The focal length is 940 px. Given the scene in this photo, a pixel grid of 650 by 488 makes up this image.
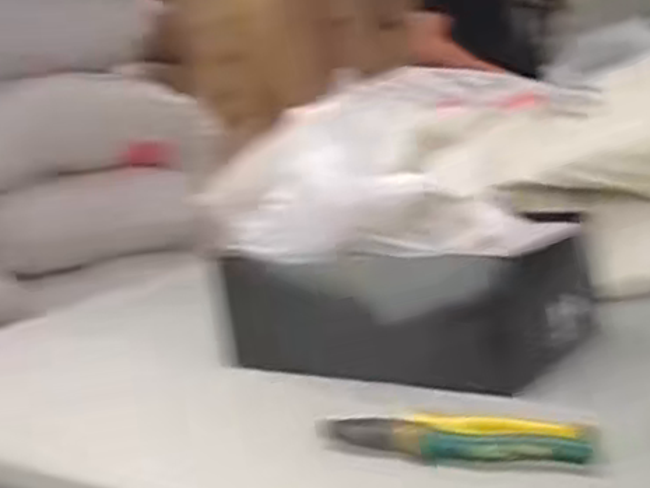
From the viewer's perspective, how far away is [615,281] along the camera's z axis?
3.096ft

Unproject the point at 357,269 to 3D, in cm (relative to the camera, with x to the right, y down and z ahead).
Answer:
(2.8, 2.2, 81.6)

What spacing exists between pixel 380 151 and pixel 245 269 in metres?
0.282

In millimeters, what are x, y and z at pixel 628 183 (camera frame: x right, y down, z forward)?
(297, -59, 916)

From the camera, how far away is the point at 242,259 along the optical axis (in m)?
0.901

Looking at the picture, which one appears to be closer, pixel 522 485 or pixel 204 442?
pixel 522 485

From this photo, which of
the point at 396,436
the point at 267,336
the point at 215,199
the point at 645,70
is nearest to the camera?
the point at 396,436

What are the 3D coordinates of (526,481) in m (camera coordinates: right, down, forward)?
(0.128, 0.152, 0.598)

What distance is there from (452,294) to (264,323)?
0.640 feet

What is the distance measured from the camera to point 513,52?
2475 millimetres

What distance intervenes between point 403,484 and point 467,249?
0.211m

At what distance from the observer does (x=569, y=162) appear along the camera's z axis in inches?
36.86

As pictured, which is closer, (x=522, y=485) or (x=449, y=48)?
(x=522, y=485)

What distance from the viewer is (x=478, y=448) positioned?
24.84 inches

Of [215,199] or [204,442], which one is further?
[215,199]

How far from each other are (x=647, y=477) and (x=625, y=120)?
1.609ft

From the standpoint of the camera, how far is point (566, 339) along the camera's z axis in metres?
0.804

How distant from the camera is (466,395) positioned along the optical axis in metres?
0.750

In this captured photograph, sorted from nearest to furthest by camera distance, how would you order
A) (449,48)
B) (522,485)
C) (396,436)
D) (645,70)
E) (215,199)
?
1. (522,485)
2. (396,436)
3. (645,70)
4. (215,199)
5. (449,48)

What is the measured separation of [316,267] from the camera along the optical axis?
83.6cm

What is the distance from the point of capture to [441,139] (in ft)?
3.621

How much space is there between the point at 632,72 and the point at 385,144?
358mm

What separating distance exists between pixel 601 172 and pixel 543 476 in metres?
0.415
